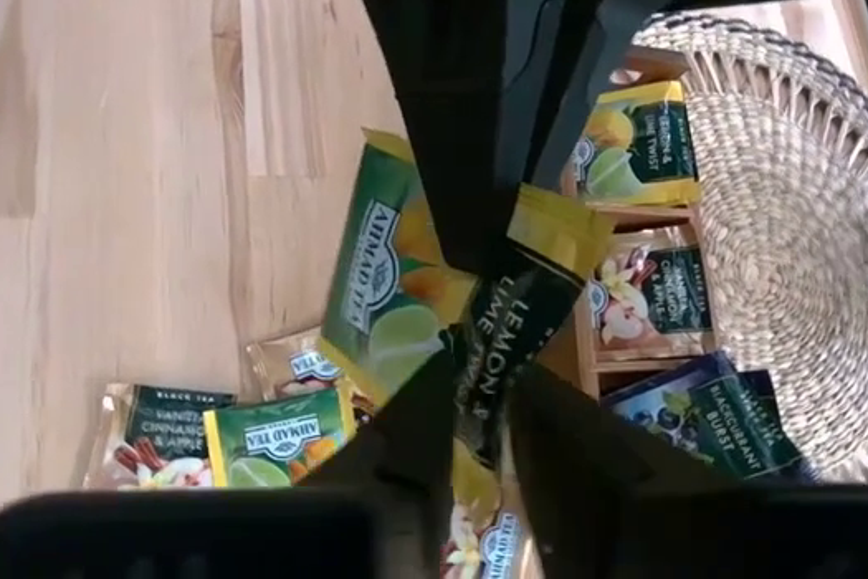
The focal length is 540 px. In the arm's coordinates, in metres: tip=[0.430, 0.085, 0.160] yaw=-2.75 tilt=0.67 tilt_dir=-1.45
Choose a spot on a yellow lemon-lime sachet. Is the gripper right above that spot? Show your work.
Yellow lemon-lime sachet: pixel (630, 166)
Going straight down, the gripper lands at: (489, 373)
Gap right in the picture ≈ 0.117 m
Gap up in the picture ≈ 0.123 m
Picture right, in the arm's axes = (cos(yaw), sin(yaw)) = (cos(-2.75), sin(-2.75)) = (-0.924, -0.382)
Picture up, in the arm's axes = (-sin(yaw), cos(yaw)) = (0.382, -0.924)
Move = gap right * picture right + gap up * picture up = 0.117 * (-0.924, -0.382) + 0.123 * (0.382, -0.924) = (-0.061, -0.158) m
New position = tip + move = (0.430, 0.085) + (-0.061, -0.158) = (0.369, -0.073) m
Distance to move = sqrt((-0.061)^2 + (-0.158)^2) = 0.169 m
Lined up (within 0.02 m)? 0.169 >= 0.02, so no
